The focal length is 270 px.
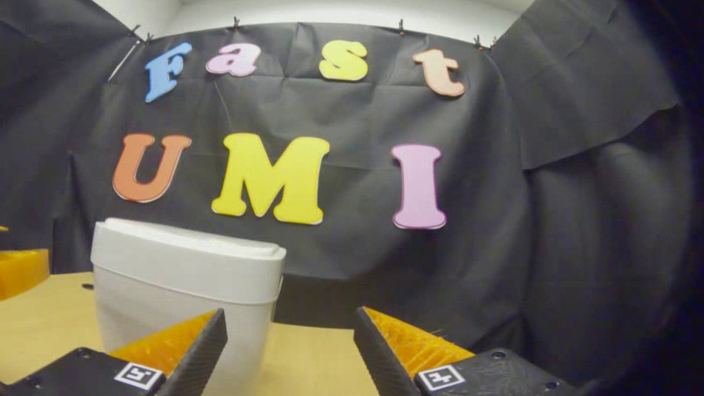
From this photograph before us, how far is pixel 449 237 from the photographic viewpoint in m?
0.772

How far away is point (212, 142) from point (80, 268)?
833mm

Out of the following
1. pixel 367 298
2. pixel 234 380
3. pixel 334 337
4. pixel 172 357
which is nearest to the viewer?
pixel 172 357

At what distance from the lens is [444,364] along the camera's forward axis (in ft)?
0.284

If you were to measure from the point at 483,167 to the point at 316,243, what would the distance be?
0.616 m

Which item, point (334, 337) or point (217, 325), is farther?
point (334, 337)

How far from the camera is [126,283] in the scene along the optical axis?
0.158 metres

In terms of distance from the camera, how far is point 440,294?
0.742 metres

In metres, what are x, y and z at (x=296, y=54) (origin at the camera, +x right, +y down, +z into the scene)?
(-0.191, -0.648, 0.899)

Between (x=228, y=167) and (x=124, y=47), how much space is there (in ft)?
3.772

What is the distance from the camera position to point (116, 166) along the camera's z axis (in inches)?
28.16

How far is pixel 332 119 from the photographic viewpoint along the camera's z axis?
85.7cm

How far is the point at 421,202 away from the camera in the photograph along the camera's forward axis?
77.6cm

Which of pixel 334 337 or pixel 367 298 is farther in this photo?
pixel 367 298

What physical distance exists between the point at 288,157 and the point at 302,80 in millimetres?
363

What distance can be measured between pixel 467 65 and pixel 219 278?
1.196 m

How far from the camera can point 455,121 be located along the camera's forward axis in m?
0.848

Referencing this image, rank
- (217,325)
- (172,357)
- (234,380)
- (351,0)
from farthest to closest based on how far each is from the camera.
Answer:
(351,0) → (234,380) → (217,325) → (172,357)

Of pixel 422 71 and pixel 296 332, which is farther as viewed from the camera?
pixel 422 71

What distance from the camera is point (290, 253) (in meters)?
0.737

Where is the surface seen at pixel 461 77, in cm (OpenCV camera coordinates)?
(47.7, -54.0, 91.7)

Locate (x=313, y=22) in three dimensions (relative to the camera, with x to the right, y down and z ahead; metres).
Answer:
(-0.124, -0.931, 0.981)

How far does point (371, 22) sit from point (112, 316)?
4.680 ft
